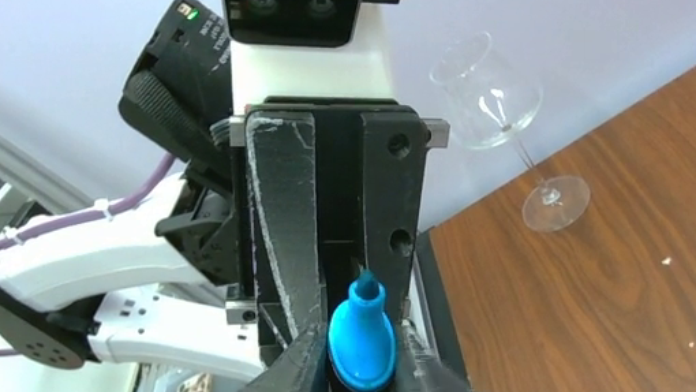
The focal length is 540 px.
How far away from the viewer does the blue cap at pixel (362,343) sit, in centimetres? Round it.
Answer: 12 cm
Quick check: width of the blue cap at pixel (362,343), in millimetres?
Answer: 15 mm
